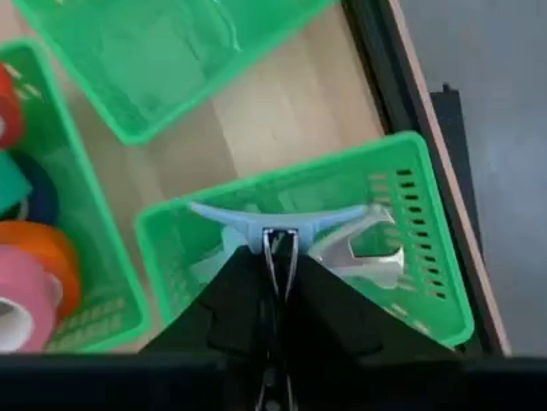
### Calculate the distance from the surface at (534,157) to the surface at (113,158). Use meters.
1.234 meters.

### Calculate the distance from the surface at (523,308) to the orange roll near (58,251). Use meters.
1.284 meters.

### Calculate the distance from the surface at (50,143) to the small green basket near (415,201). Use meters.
0.215 meters.

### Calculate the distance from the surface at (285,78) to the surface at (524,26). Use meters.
1.196 meters.

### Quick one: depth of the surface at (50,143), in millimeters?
244 millimeters.

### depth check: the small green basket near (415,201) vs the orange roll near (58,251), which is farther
The small green basket.

